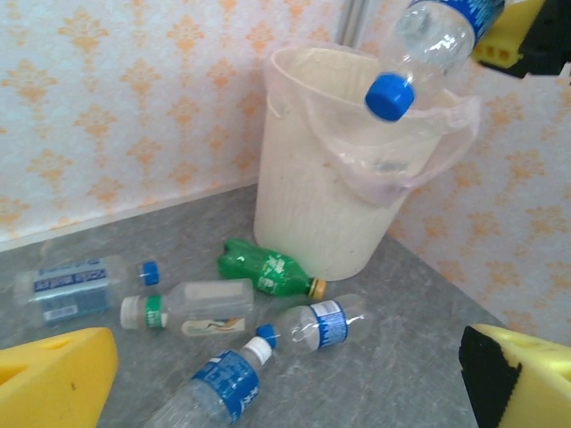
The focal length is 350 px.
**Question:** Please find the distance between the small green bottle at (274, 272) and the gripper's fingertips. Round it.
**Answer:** Roughly 41 centimeters.

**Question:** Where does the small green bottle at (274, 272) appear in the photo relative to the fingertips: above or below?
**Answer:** Above.

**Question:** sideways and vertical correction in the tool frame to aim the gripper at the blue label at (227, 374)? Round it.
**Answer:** Left by 6 centimeters, then down by 23 centimeters.

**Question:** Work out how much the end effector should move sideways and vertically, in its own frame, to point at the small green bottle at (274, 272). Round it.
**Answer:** Left by 2 centimeters, then down by 22 centimeters.

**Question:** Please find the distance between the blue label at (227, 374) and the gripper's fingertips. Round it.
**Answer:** Roughly 30 centimeters.

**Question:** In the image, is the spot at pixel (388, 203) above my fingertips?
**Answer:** Yes.

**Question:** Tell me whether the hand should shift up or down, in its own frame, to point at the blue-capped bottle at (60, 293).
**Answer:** Down.

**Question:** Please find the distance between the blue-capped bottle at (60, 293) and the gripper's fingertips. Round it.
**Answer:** Roughly 41 centimeters.

